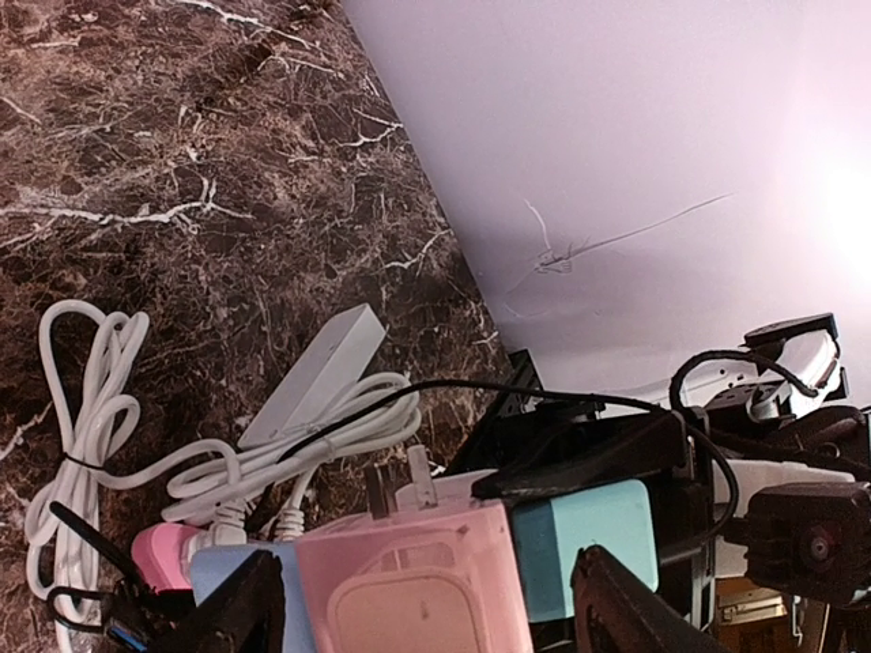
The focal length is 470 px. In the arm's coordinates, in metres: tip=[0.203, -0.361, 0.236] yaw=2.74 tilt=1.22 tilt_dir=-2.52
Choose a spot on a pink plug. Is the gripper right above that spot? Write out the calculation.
Pink plug: at (158, 550)
Going straight down, the gripper lands at: (115, 539)
Gap right in the image ≈ 0.011 m
Gap up in the image ≈ -0.001 m
Image right, in the arm's axes = (cos(yaw), sin(yaw)) = (cos(2.74), sin(2.74)) = (-0.920, 0.391)
Image up, in the arm's axes = (-sin(yaw), cos(yaw)) = (-0.391, -0.920)
Move = gap right * image right + gap up * image up = 0.011 * (-0.920, 0.391) + (-0.001) * (-0.391, -0.920) = (-0.010, 0.005) m
New position = tip + move = (0.203, -0.361) + (-0.010, 0.005) = (0.193, -0.356) m
Length of the move = sqrt((-0.010)^2 + 0.005^2) = 0.011 m
Lined up (within 0.02 m)? 0.011 < 0.02, so yes
